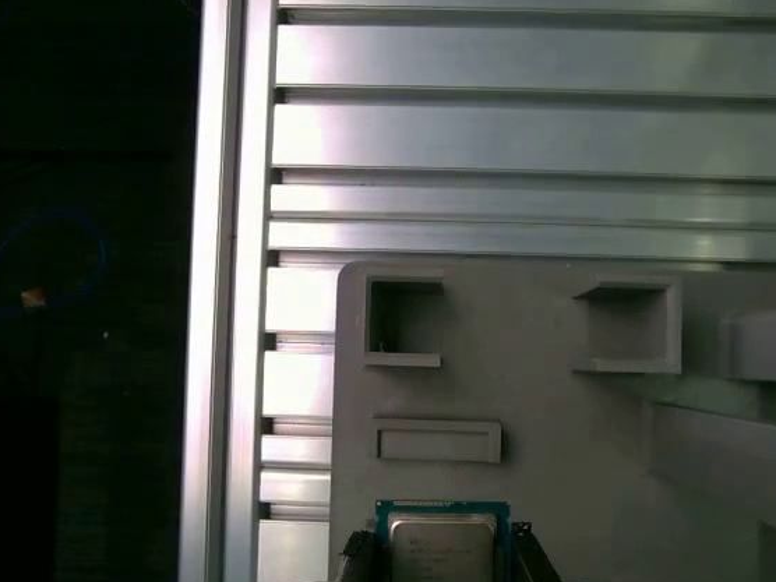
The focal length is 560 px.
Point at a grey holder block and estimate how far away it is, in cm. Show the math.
Pixel: (631, 314)
Edges: (627, 371), (629, 275)
Apparent size = sqrt((629 - 627)^2 + (371 - 275)^2) = 96 px
Physical size ≈ 3.8 cm
Distance from the camera = focal length * physical size / apparent size = 560 * 3.8 / 96 = 22.2 cm
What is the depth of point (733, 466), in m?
0.180
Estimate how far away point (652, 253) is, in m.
0.261
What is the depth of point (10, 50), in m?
1.171
